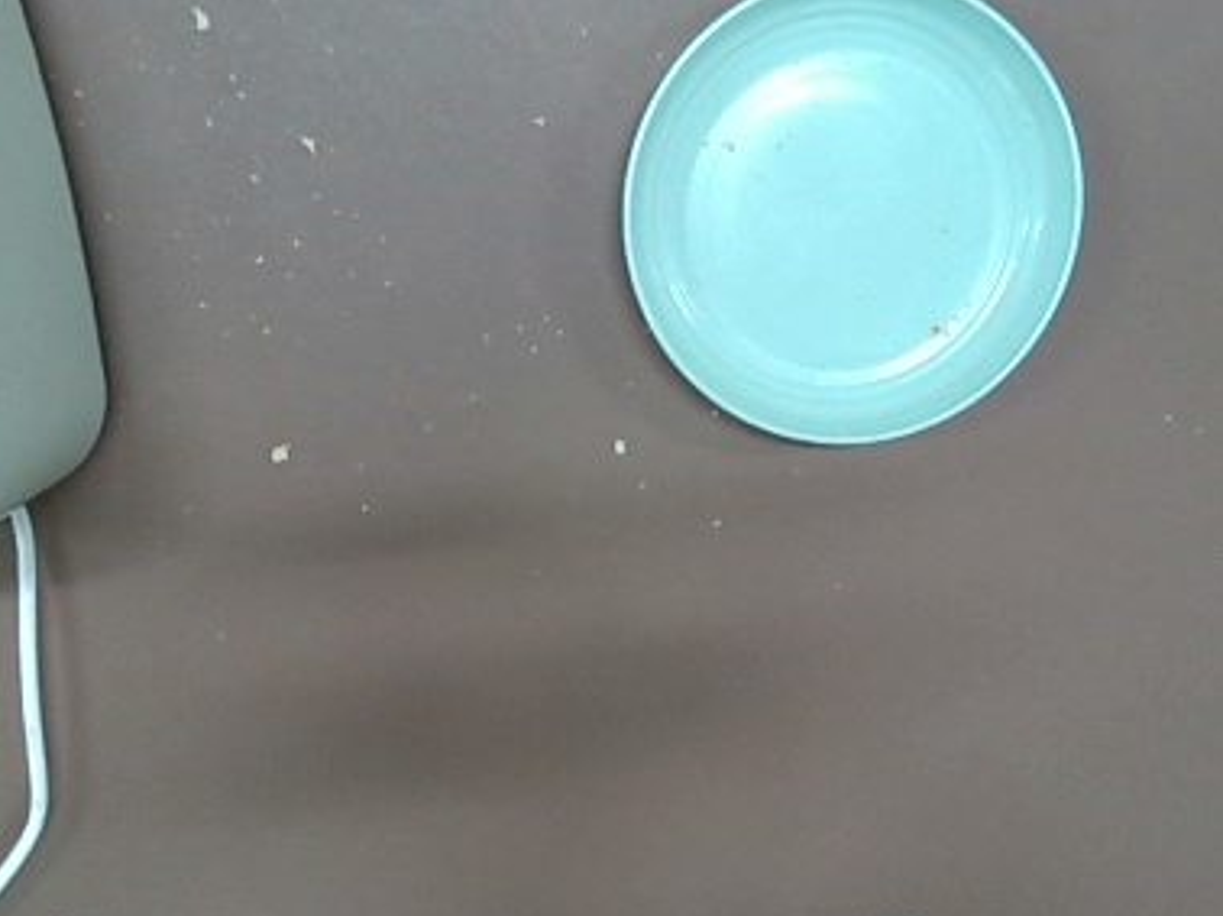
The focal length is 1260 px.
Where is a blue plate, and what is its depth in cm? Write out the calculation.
Pixel: (859, 173)
Edge pixels: (626, 205), (1082, 205)
Apparent span = 1082 - 626 = 456 px
Real span ~ 19.8 cm
Depth = focal length * real span / apparent span = 1260 * 19.8 / 456 = 54.7 cm
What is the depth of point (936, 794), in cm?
61.8
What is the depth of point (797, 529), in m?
0.582
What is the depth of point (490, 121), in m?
0.533
